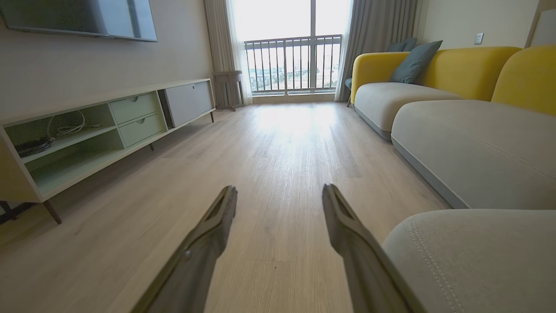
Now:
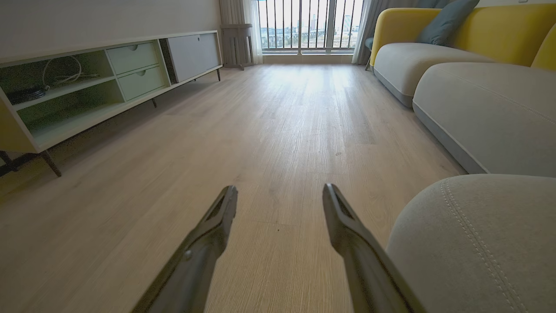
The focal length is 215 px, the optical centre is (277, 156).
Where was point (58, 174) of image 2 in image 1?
[58, 222]
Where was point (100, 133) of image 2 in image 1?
[98, 179]
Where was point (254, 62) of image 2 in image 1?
[245, 103]
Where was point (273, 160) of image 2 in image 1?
[267, 198]
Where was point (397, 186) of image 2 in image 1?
[383, 217]
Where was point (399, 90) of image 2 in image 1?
[378, 126]
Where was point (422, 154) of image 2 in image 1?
[404, 185]
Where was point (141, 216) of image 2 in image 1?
[142, 262]
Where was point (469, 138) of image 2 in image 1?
[441, 168]
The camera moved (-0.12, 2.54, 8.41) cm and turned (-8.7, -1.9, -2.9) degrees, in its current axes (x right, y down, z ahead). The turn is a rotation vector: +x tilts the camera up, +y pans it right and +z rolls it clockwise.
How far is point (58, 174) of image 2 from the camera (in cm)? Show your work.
Same point in image 1: (58, 222)
Lens distortion: too large to triangulate
Depth ≈ 99.6 cm
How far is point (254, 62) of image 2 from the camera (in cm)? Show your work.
Same point in image 1: (245, 103)
Lens distortion: small
With the camera's turn undone = (245, 103) rotated by (8.7, 1.9, 2.9) degrees = (255, 66)
Disparity in y = 66 - 62 = 4 px, too small to triangulate
Depth ≈ 342.2 cm
